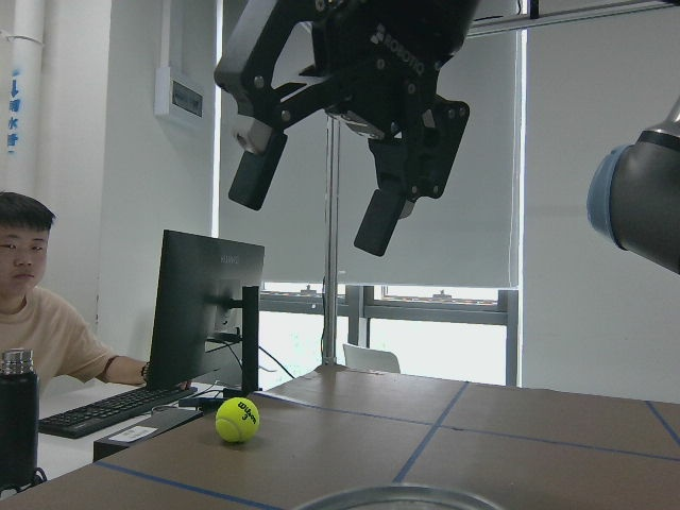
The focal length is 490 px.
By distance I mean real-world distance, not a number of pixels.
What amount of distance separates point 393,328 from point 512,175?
1056mm

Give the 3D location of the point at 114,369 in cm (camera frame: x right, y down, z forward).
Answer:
(-68.6, 34.1, 149.6)

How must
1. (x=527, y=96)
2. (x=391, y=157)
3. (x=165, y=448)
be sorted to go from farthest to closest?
(x=527, y=96)
(x=165, y=448)
(x=391, y=157)

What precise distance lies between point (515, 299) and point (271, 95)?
95.11 inches

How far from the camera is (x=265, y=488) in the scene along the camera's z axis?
2.043 ft

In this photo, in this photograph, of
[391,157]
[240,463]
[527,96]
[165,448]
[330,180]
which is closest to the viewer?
[391,157]

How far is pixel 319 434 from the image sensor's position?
2.724 feet

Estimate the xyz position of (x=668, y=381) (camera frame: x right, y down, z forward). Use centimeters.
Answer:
(138.8, 52.8, 207.3)

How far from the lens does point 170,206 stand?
8.437 ft

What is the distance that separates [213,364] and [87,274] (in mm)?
1282

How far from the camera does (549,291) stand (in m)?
2.27

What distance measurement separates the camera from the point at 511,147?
2.39 metres

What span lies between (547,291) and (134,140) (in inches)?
80.93

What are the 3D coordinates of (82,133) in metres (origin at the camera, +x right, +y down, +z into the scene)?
(-1.148, -0.551, 2.193)

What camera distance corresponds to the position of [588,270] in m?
2.21

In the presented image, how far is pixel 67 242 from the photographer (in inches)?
86.10

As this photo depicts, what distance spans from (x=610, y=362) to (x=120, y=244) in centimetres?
224.9

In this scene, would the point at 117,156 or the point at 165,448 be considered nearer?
the point at 165,448

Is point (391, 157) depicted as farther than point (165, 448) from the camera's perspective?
No

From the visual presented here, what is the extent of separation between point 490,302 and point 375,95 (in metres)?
2.53

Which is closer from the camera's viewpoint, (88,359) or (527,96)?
(88,359)

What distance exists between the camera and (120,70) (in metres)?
2.24

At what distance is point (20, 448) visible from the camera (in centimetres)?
82.5
